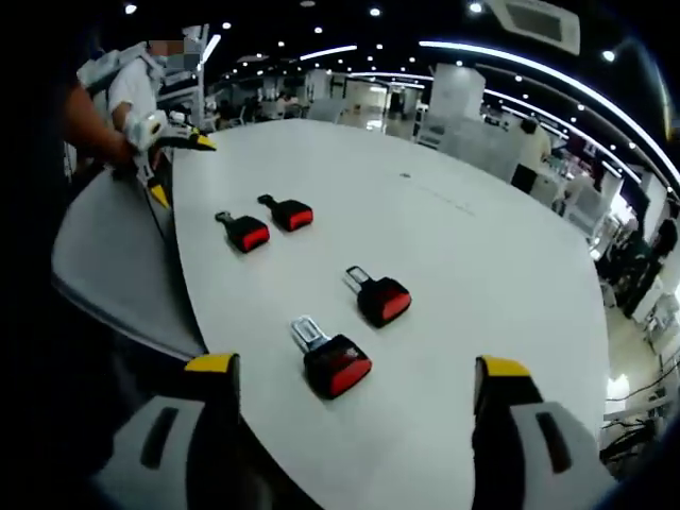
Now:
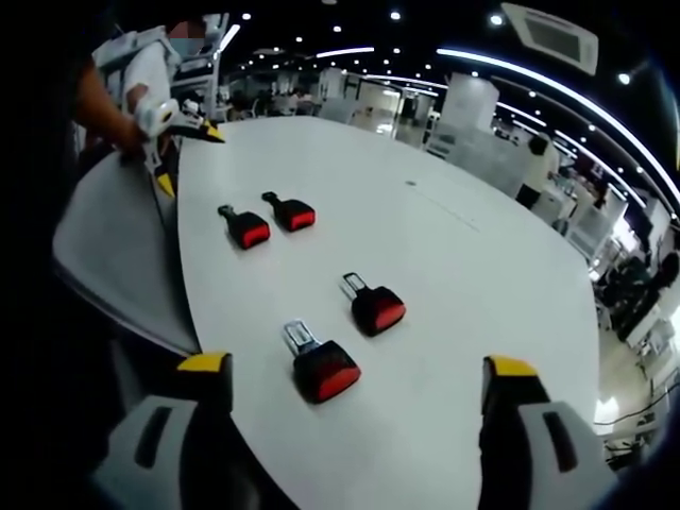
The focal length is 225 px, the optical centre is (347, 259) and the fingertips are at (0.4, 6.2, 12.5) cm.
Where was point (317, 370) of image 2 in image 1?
[328, 365]
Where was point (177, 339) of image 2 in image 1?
[182, 344]
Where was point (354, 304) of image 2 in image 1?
[359, 297]
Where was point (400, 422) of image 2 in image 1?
[412, 410]
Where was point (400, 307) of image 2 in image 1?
[405, 296]
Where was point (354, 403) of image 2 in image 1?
[366, 396]
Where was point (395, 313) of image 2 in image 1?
[401, 303]
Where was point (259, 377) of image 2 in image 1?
[269, 375]
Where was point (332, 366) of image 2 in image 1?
[342, 360]
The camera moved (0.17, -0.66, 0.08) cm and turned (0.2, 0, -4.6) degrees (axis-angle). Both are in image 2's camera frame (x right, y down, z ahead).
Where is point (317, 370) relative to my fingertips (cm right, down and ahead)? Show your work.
In image 1: (328, 365)
Lens distortion: small
With the camera's turn undone = (328, 365) rotated by (-0.2, 0, 4.6) degrees = (319, 364)
Parallax in y = 364 - 370 = -6 px, too small to triangulate
Estimated depth ≈ 17.6 cm
Right of the camera ≈ -2.6 cm
Down from the camera ≈ 9.6 cm
Offset = (right, down, depth) - fingertips = (-2.6, 9.6, 17.6) - (0.4, 6.2, 12.5) = (-3.0, 3.4, 5.1) cm
Between the fingers? no
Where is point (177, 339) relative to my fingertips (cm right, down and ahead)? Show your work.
In image 1: (182, 344)
Lens distortion: too large to triangulate
Estimated depth ≈ 18.0 cm
Right of the camera ≈ -18.3 cm
Down from the camera ≈ 8.7 cm
Offset = (right, down, depth) - fingertips = (-18.3, 8.7, 18.0) - (0.4, 6.2, 12.5) = (-18.7, 2.5, 5.5) cm
Between the fingers? no
